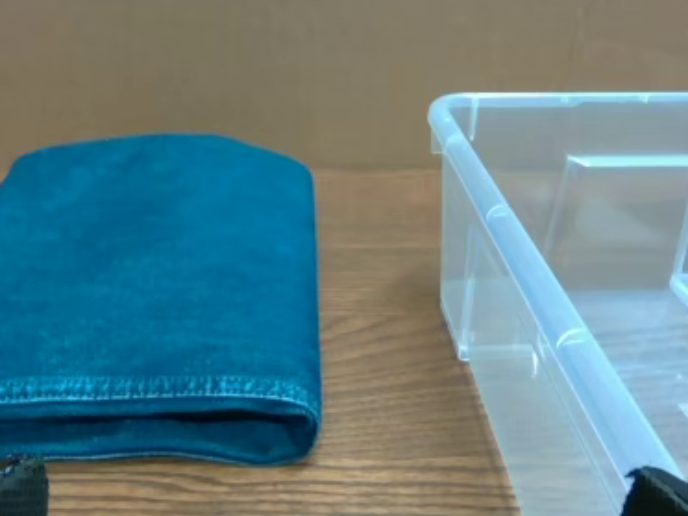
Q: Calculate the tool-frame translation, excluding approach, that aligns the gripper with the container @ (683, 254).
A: Right: 244 millimeters / down: 97 millimeters.
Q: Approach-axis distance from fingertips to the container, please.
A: 312 millimeters.
